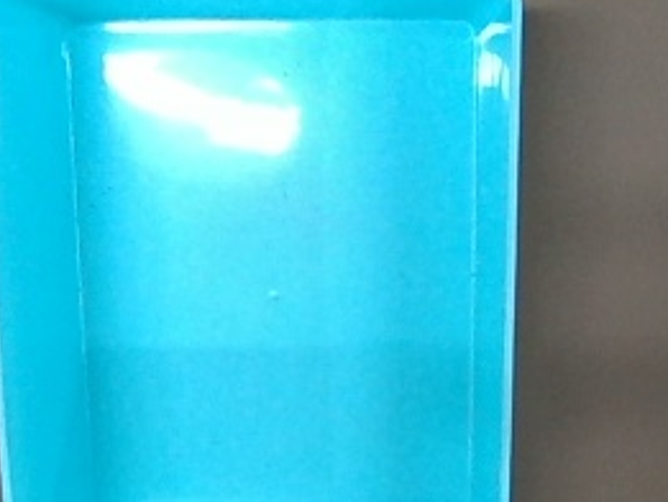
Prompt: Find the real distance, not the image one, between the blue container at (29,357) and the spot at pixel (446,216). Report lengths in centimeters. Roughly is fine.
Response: roughly 23 cm

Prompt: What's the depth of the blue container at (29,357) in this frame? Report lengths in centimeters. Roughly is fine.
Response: roughly 50 cm

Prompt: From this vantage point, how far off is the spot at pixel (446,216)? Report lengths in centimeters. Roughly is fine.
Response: roughly 55 cm

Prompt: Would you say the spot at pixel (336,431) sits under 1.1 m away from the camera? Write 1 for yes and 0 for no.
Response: 1

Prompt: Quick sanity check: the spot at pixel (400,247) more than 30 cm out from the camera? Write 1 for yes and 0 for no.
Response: 1

